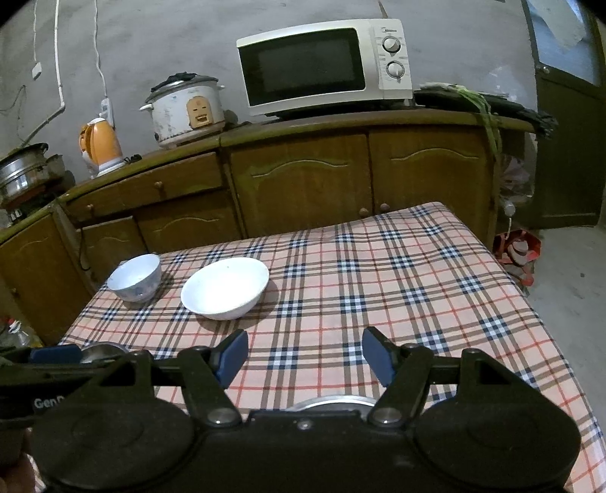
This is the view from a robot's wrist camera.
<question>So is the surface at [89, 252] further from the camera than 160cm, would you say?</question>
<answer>No.</answer>
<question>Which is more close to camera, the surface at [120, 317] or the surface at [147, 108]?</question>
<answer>surface at [120, 317]</answer>
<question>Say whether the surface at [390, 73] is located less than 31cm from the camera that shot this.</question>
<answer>No.</answer>
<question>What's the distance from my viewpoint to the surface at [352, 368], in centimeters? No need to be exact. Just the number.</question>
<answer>34</answer>
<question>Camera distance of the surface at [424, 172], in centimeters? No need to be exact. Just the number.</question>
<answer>69</answer>
